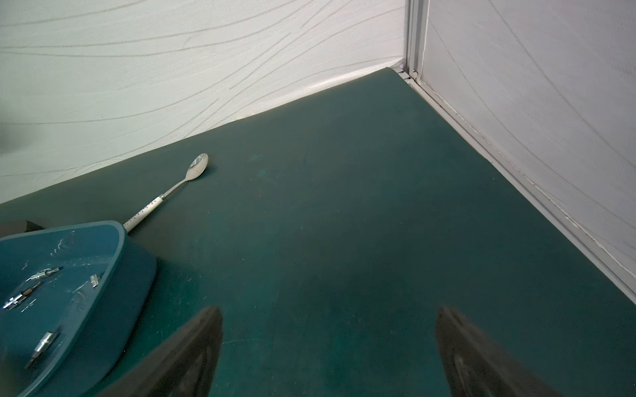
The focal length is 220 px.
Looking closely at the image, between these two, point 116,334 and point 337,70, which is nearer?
point 116,334

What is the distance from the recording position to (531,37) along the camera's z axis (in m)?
0.27

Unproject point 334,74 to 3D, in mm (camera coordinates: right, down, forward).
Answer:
(29, -243, 482)

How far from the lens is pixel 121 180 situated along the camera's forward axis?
1.430 ft

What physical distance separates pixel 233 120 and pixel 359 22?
0.32 meters

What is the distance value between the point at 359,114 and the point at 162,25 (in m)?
0.36

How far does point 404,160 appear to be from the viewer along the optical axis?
1.086 ft

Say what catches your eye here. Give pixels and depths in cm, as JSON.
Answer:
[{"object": "storage box", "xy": [62, 285], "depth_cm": 30.5}, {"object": "spoon", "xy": [197, 168], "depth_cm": 39.3}]

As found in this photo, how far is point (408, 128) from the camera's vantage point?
37.0cm

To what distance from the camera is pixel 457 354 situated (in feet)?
0.27

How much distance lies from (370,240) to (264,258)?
13.2cm

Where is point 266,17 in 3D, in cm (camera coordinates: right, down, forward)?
(-9.8, -29.3, 39.3)

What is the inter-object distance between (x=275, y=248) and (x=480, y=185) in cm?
27.1

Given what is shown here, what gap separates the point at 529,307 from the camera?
0.20 meters

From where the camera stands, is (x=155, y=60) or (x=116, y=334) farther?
(x=155, y=60)

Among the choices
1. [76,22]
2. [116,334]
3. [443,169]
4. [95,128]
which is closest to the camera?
[116,334]

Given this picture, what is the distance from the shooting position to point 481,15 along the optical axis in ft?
1.07

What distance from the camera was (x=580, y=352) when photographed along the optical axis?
0.18 m
